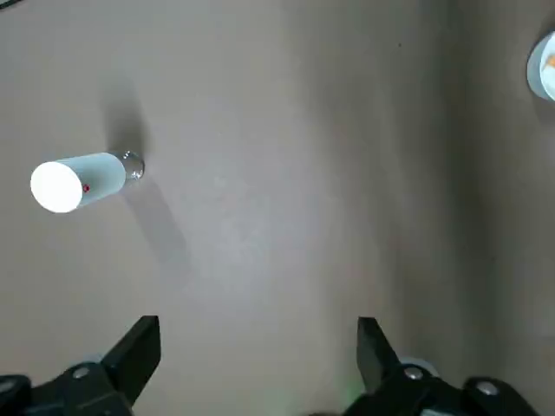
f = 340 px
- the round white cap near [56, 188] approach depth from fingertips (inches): 8.7
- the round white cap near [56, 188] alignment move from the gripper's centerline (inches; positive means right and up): -9.6, 2.0
